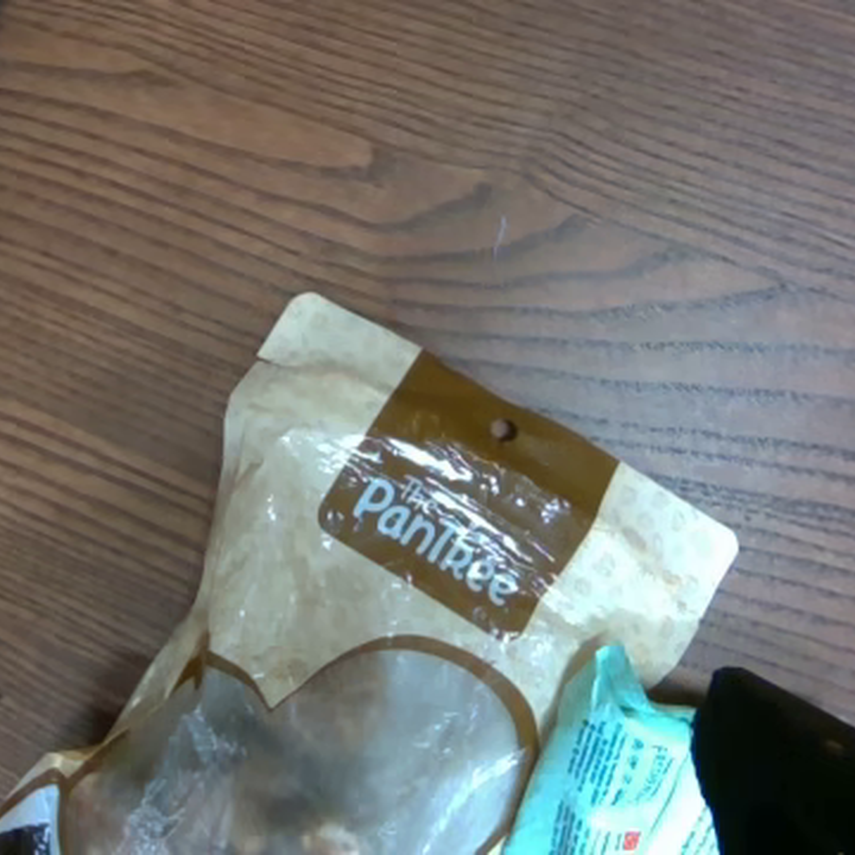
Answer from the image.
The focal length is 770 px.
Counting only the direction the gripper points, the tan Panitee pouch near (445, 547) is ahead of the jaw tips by 0.114 m.
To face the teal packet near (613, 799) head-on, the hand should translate 0.078 m right and 0.107 m down.
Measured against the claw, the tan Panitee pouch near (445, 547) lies right.
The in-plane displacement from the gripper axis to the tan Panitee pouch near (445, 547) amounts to 0.036 m right and 0.057 m down.
